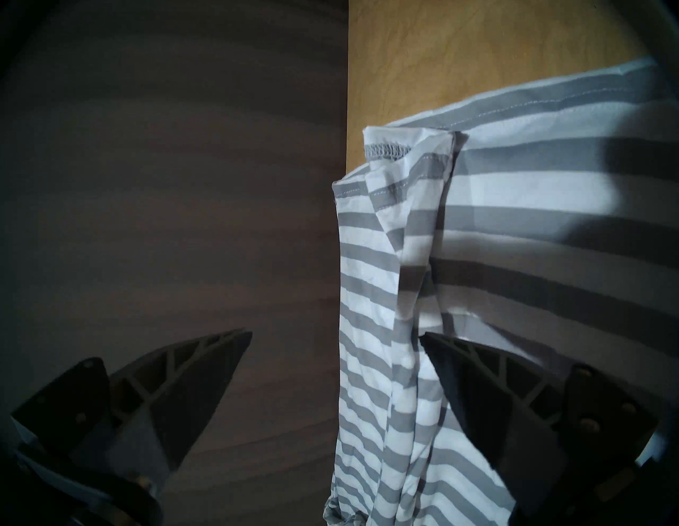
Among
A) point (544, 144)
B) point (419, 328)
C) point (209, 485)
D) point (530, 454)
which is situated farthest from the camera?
point (209, 485)

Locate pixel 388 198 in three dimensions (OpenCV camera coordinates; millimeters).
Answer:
(34, -39, 162)

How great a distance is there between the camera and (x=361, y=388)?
0.234m

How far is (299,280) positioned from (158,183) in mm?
465

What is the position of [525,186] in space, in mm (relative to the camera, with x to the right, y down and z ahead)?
(91, -36, 113)

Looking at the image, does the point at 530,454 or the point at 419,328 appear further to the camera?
the point at 419,328

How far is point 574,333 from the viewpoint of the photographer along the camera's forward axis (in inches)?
3.77

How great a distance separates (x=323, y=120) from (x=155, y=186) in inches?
20.08

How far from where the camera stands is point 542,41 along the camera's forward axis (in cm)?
9.3

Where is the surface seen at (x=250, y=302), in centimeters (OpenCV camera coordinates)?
(-24.8, 12.1, 74.3)

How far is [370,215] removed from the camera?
22.0 centimetres

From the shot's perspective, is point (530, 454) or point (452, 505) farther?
point (452, 505)

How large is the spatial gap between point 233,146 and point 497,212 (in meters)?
0.695

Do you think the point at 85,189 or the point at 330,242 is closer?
the point at 85,189

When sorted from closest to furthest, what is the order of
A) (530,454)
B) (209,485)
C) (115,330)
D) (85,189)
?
(530,454) < (85,189) < (115,330) < (209,485)

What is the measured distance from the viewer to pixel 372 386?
0.726 ft

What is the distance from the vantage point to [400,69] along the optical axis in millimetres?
185

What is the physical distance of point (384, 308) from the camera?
20.7cm

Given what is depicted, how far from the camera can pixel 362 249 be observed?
0.757 ft

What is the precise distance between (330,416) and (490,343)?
97.9cm

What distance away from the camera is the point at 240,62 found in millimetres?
624

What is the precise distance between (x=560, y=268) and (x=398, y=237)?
0.293ft

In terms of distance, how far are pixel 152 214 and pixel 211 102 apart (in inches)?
12.69
